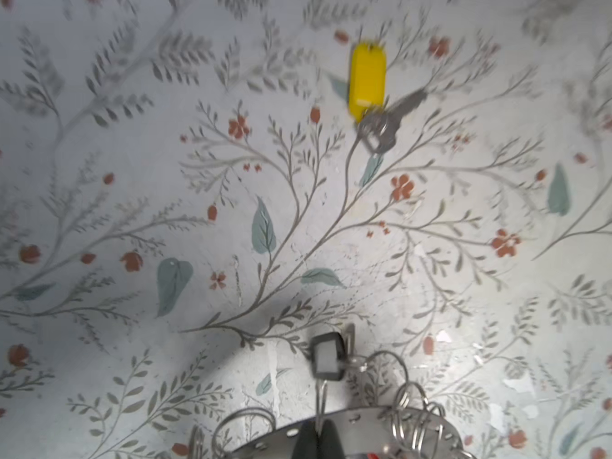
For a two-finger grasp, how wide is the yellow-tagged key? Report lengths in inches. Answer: around 0.9 in
